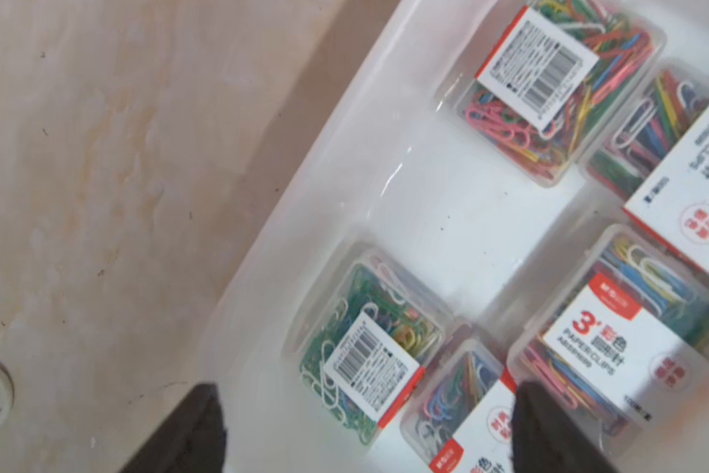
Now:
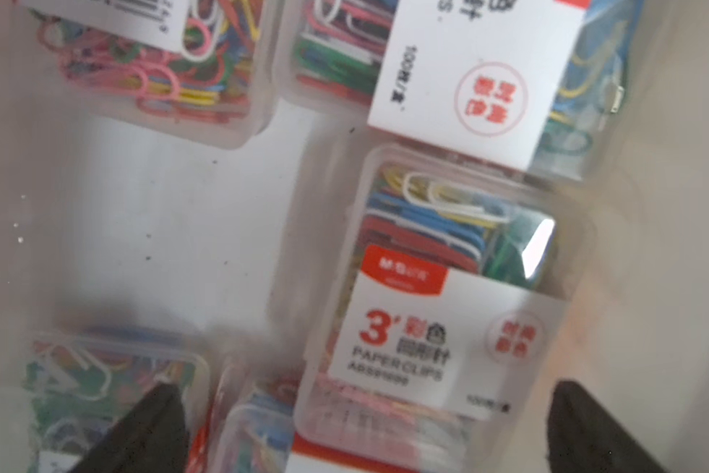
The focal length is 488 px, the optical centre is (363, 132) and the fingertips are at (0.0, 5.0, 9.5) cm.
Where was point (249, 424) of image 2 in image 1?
[474, 354]
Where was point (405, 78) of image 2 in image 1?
[656, 192]
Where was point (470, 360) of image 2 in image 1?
[635, 372]
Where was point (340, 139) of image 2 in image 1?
[587, 213]
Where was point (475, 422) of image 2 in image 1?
[624, 416]
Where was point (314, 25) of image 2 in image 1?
[608, 146]
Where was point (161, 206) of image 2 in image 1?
[466, 203]
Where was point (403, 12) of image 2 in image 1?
[668, 159]
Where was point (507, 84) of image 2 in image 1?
out of view
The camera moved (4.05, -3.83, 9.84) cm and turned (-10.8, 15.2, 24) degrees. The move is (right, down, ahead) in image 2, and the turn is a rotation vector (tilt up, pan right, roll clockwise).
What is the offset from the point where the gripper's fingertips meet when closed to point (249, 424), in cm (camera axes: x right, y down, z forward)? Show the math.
Match in image 1: (474, 354)
Lens distortion: small
Without the rotation = (474, 354) rotated by (10.8, -15.2, -24) degrees = (398, 214)
Disparity in y = 214 - 424 = -210 px
Pixels from centre = 214 - 132 = 82 px
Depth = (focal length * move down - pixels from centre * move ahead) / disparity = (488 * (-3.83) - 82 * 9.84) / (-210) = (-1869.04 - 806.88) / (-210) = -2675.92 / (-210) = 12.7 cm
Right of the camera ≈ -3.0 cm
Down from the camera ≈ 7.1 cm
Offset = (right, down, depth) - fingertips = (-3.0, 7.1, 12.7) - (0.0, 5.0, 9.5) = (-3.0, 2.1, 3.2) cm
Between the fingers? no
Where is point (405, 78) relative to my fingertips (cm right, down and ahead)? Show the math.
Match in image 1: (656, 192)
Lens distortion: small
Without the rotation = (656, 192) rotated by (10.8, -15.2, -24) degrees = (488, 13)
Disparity in x = 488 - 405 = 83 px
Pixels from centre = 488 - 363 = 125 px
Depth = (focal length * move right - pixels from centre * move ahead) / disparity = (488 * 4.05 - 125 * 9.84) / 83 = (1976.4 - 1230) / 83 = 746.4 / 83 = 9.0 cm
Right of the camera = (x - centre x) * depth / focal length = (405 - 363) * 9.0 / 488 = 0.8 cm
Down from the camera = (y - centre y) * depth / focal length = (78 - 132) * 9.0 / 488 = -1.0 cm
Offset = (right, down, depth) - fingertips = (0.8, -1.0, 9.0) - (0.0, 5.0, 9.5) = (0.8, -6.0, -0.5) cm
Between the fingers? no
